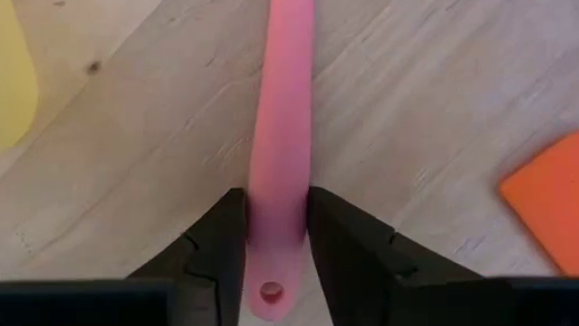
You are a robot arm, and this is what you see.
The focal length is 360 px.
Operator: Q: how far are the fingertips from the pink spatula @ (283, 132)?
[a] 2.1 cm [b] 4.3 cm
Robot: a
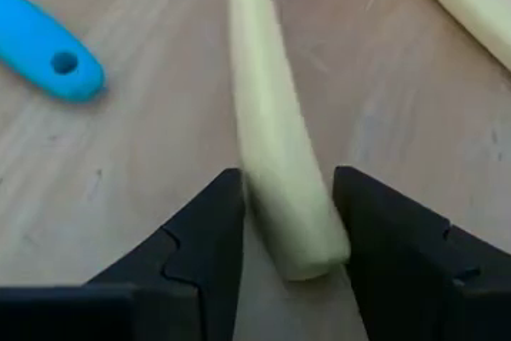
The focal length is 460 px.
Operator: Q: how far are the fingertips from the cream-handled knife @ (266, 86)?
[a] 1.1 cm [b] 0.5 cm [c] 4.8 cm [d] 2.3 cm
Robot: d
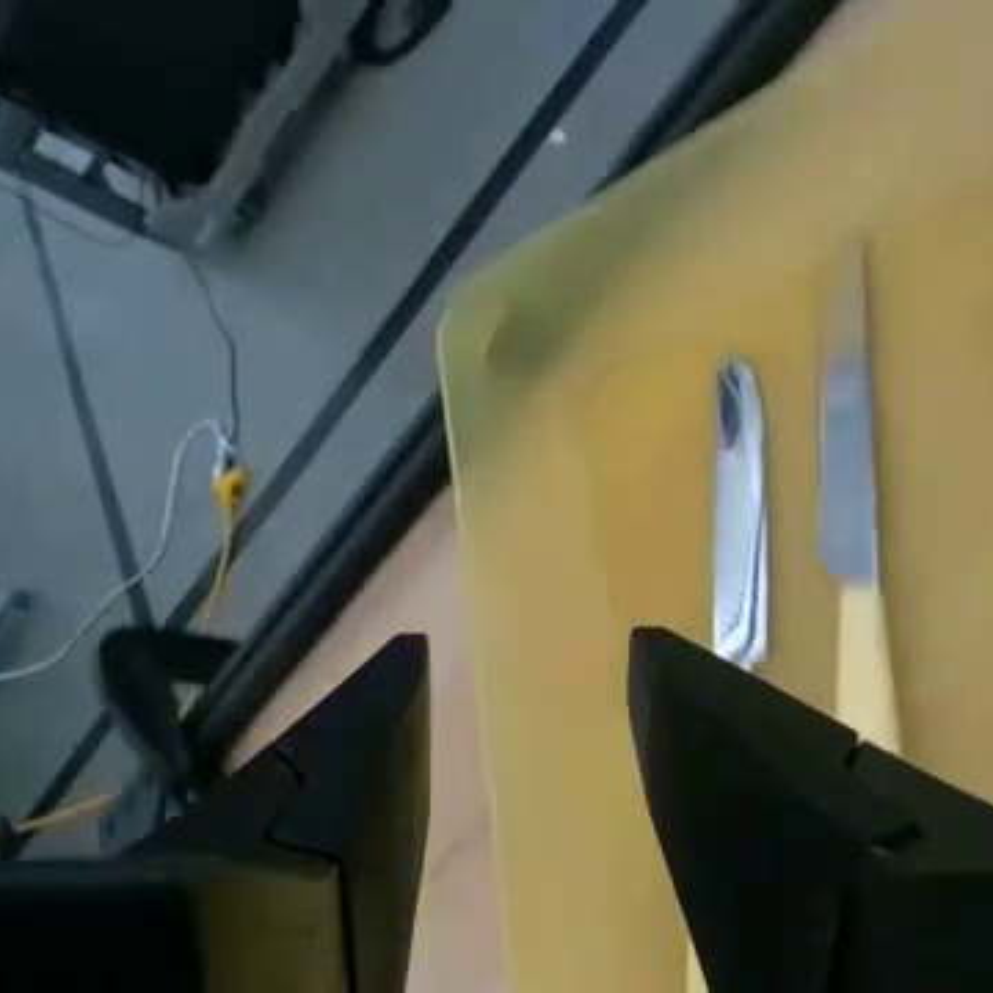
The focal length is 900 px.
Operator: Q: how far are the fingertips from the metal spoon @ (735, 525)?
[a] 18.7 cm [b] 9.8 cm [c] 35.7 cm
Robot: a
